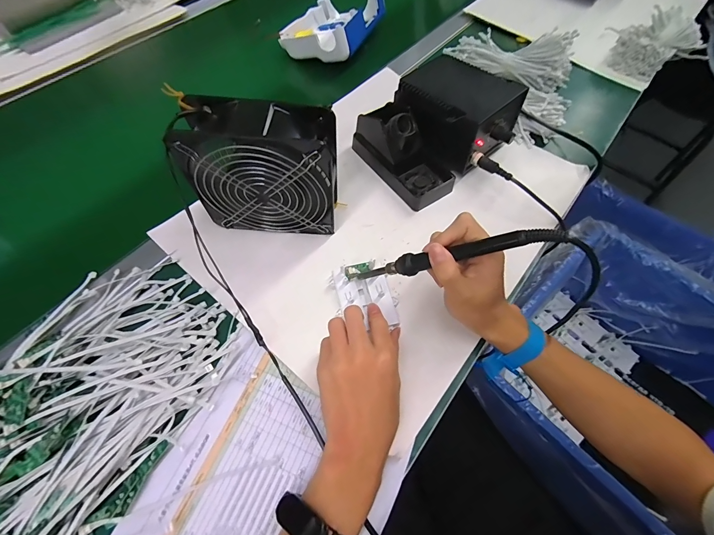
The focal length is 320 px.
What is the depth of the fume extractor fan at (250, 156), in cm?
35.6
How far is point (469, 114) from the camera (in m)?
0.424
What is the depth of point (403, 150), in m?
0.411
